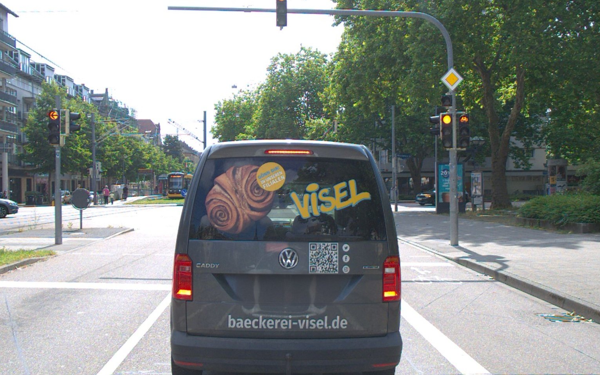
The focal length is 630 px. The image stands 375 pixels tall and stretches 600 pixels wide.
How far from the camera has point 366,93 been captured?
3580 centimetres

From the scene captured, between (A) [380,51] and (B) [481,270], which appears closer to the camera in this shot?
(B) [481,270]

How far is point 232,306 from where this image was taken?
416 centimetres

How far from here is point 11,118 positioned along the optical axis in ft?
237

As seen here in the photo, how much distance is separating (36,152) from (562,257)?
2843 inches

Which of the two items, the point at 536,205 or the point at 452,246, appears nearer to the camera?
the point at 452,246

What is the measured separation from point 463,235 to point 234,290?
1513 centimetres

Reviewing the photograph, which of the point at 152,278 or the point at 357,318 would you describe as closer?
the point at 357,318

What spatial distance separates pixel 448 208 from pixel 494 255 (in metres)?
17.4

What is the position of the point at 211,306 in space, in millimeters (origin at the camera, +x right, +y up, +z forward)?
(-589, -756, 4185)

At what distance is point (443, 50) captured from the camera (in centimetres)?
3180

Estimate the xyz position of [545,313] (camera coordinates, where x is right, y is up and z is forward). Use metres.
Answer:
(3.10, -1.52, 8.06)

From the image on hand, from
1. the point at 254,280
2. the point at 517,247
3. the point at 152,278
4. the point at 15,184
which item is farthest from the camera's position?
the point at 15,184

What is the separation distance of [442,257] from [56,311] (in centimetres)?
863

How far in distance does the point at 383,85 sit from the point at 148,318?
34074 millimetres

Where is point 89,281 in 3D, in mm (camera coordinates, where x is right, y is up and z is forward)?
(-3313, -1405, 9817)

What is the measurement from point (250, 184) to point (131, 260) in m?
8.74

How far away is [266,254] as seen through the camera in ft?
13.7

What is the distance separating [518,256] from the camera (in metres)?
12.8

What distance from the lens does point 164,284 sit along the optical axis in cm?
969

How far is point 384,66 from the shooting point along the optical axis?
3491 centimetres

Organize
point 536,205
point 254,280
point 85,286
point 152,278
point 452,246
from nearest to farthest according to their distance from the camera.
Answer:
1. point 254,280
2. point 85,286
3. point 152,278
4. point 452,246
5. point 536,205

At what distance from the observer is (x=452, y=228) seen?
20.5 metres
